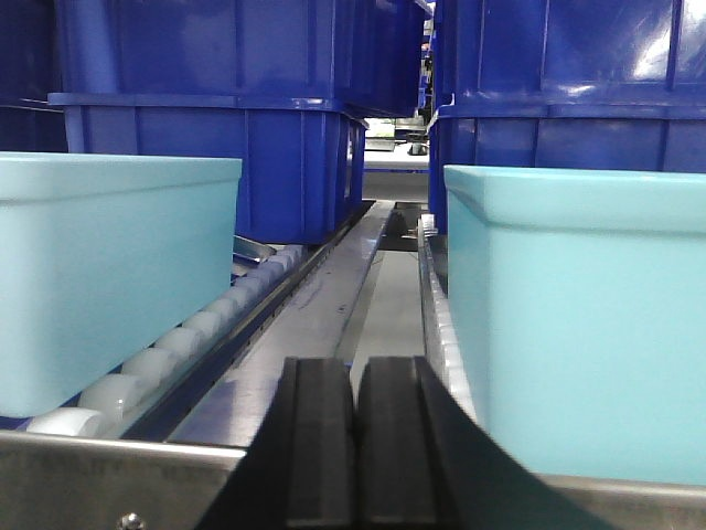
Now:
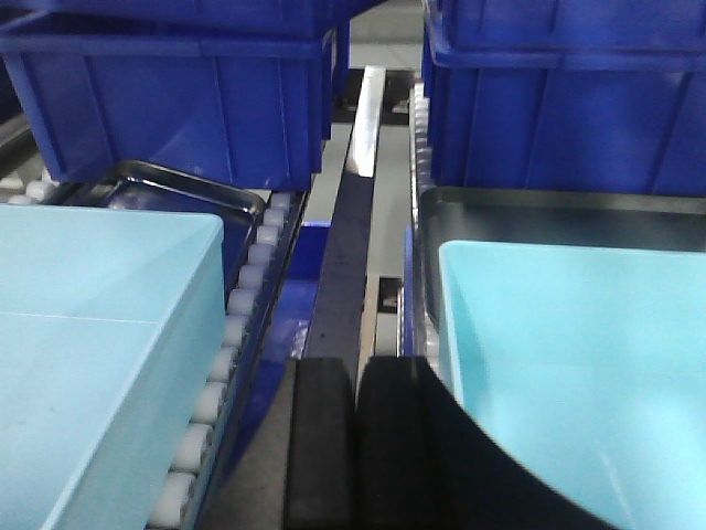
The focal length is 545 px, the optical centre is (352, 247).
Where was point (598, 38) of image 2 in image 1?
[582, 94]
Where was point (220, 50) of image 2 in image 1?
[253, 103]
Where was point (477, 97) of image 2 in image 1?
[479, 147]
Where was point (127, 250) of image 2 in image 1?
hidden
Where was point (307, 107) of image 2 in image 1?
[324, 157]
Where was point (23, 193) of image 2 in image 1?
hidden
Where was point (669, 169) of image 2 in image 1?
hidden
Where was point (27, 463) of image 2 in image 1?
out of view
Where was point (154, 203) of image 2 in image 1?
hidden
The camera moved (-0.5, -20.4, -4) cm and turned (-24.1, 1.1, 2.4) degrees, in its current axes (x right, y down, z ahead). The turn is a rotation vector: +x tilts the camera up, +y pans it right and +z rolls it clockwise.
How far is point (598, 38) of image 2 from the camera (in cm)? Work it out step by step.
In image 1: (582, 94)
Lens distortion: small
Without the rotation = (582, 94) rotated by (24.1, -1.1, -2.4) degrees = (613, -217)
Parallax in y = -217 - 38 = -255 px
Pixels from centre = -217 - 247 = -464 px
Depth = (focal length · move down - pixels from centre · move ahead) / parallax = (545 · (-20.4) - (-464) · (-4)) / (-255) = (-11118 - 1856) / (-255) = -12974 / (-255) = 50.9 cm
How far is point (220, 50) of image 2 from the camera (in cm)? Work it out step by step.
In image 1: (253, 103)
Lens distortion: small
Without the rotation = (253, 103) rotated by (24.1, -1.1, -2.4) degrees = (204, -188)
Parallax in y = -188 - 50 = -238 px
Pixels from centre = -188 - 247 = -435 px
Depth = (focal length · move down - pixels from centre · move ahead) / parallax = (545 · (-20.4) - (-435) · (-4)) / (-238) = (-11118 - 1740) / (-238) = -12858 / (-238) = 54.0 cm
